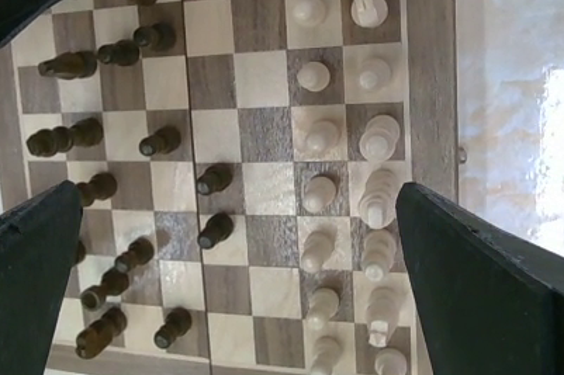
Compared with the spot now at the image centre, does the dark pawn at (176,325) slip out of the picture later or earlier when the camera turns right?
Earlier.
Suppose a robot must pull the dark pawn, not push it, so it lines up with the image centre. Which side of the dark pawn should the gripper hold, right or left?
Right.
